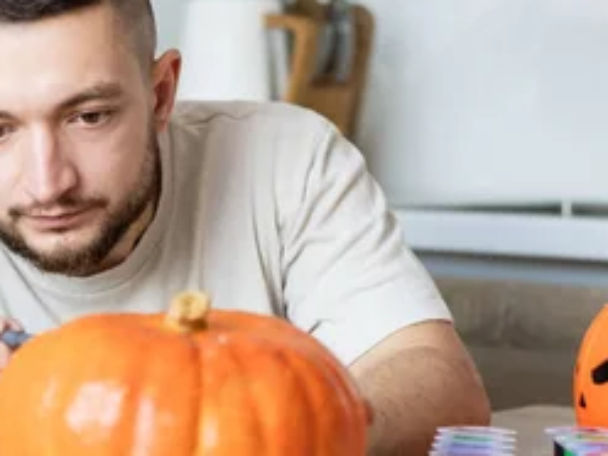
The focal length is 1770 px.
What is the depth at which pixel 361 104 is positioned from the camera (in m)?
3.78

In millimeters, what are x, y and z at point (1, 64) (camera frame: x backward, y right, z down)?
(-1524, -263, -142)

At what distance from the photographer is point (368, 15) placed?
374 cm

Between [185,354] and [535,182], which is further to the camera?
[535,182]

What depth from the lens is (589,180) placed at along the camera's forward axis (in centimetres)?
357

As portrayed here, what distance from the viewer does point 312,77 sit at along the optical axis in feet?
12.0

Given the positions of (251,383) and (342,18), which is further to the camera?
(342,18)

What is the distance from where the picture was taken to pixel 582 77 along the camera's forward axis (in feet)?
11.7

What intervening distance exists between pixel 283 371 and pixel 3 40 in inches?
21.1

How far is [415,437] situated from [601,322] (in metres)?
0.19

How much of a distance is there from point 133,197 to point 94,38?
0.18 m

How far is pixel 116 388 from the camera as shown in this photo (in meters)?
1.09

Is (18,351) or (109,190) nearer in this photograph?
(18,351)

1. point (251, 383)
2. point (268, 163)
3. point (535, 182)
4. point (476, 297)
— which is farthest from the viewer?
point (535, 182)

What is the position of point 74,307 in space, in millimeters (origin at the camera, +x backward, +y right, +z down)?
(-1783, -232, 81)

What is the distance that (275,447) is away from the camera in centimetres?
109

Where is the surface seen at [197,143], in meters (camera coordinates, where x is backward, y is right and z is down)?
(-1.91, -0.11, -0.09)

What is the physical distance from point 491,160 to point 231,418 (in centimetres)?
265

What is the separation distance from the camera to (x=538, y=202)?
3.62 m

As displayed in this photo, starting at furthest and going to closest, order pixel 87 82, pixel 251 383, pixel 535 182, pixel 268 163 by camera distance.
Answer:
pixel 535 182, pixel 268 163, pixel 87 82, pixel 251 383

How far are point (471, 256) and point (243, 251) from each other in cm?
126

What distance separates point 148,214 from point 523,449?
46cm

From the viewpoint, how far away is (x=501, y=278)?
300 centimetres
